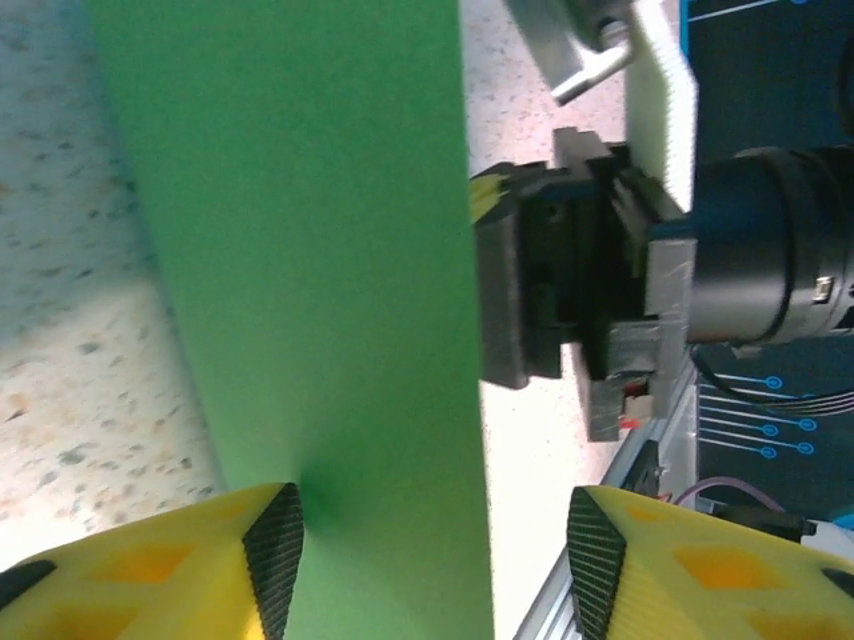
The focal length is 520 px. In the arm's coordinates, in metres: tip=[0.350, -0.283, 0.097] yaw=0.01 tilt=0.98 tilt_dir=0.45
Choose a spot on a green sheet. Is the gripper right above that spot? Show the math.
Green sheet: pixel (303, 392)
Going straight down, the gripper lands at: (190, 421)
Gap right in the picture ≈ -0.012 m, ignoring height (the point only appears right of the landing spot because of the viewpoint)
Gap up in the picture ≈ 0.021 m
Picture right, in the arm's axes = (cos(yaw), sin(yaw)) = (cos(0.01), sin(0.01)) = (1.000, 0.010)
Picture up, in the arm's axes = (-sin(yaw), cos(yaw)) = (-0.010, 1.000)
Move = gap right · picture right + gap up · picture up = -0.012 · (1.000, 0.010) + 0.021 · (-0.010, 1.000) = (-0.012, 0.021) m
Goal = tip + move = (0.350, -0.283) + (-0.012, 0.021) = (0.338, -0.262) m
Distance to move = √((-0.012)² + 0.021²) = 0.024 m
Lined up (within 0.02 m)? 0.024 ≥ 0.02, so no
